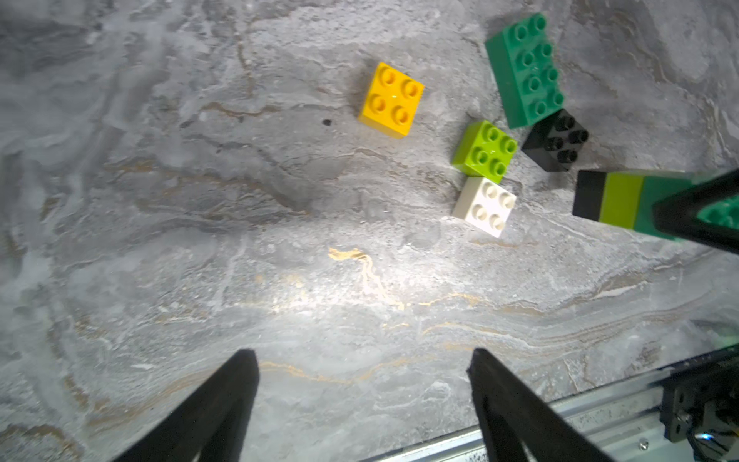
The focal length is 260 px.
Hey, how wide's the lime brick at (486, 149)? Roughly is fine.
Somewhere near 4 cm.
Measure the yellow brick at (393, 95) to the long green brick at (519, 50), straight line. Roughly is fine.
Best guess: 9 cm.
